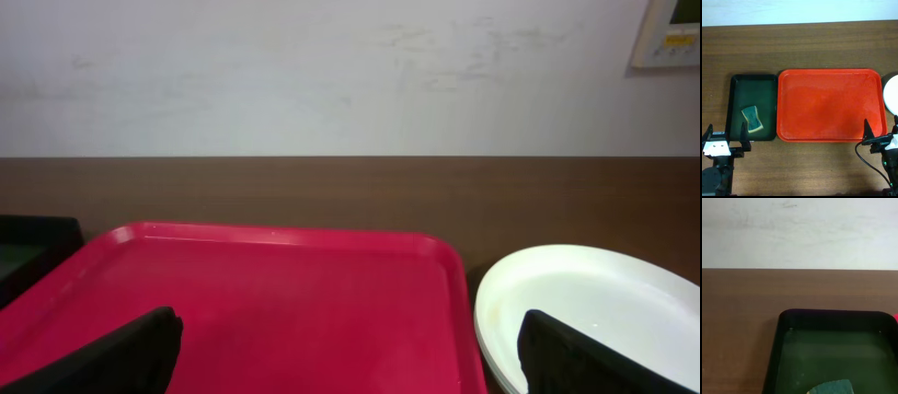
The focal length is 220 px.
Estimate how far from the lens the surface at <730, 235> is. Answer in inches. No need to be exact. 23 inches
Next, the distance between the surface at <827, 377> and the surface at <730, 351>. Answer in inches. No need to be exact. 6 inches
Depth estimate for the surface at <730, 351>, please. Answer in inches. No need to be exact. 13 inches
